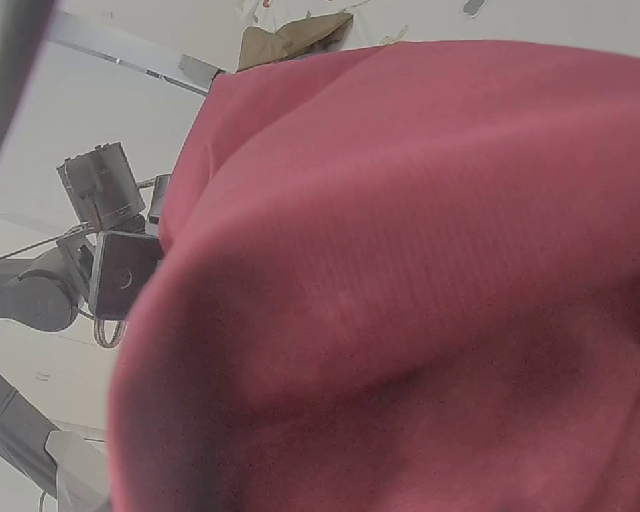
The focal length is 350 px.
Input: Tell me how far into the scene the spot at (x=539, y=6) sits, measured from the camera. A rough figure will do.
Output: Estimated at 1 ft.
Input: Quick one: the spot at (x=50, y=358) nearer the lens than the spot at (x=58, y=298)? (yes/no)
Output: No.
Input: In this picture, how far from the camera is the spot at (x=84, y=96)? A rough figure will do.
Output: The camera is 9 ft from the spot at (x=84, y=96).
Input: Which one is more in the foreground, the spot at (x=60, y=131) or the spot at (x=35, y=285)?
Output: The spot at (x=35, y=285), it seems.
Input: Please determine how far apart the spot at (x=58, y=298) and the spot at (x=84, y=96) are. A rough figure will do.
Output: 11 ft
